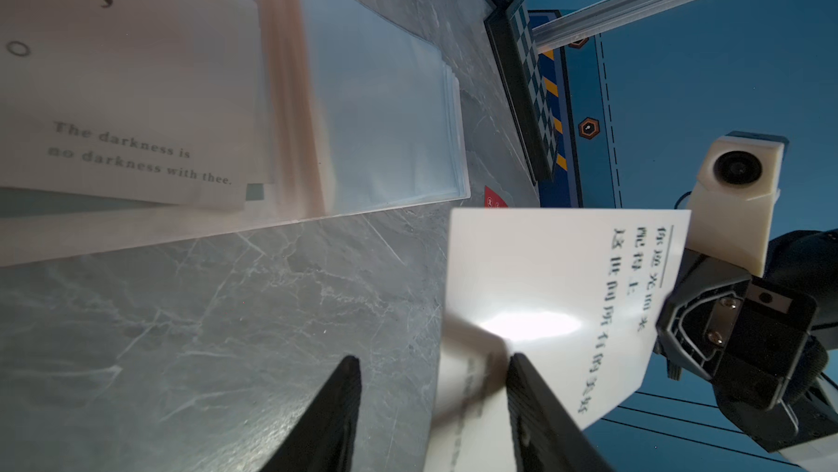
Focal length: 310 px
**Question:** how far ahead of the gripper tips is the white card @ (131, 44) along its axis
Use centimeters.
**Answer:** Approximately 7.3 centimeters.

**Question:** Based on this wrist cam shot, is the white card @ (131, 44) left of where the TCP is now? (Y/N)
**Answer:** Y.

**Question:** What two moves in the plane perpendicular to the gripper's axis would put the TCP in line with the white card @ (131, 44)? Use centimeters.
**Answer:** Left 12.1 centimeters, then up 8.2 centimeters.

